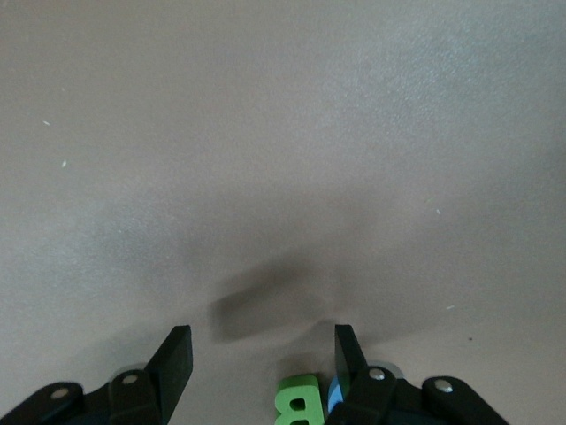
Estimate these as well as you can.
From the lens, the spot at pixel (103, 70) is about 156 mm away.
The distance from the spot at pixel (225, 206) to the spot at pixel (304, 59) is 75 mm.
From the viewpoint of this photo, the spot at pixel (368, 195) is 156 mm away.
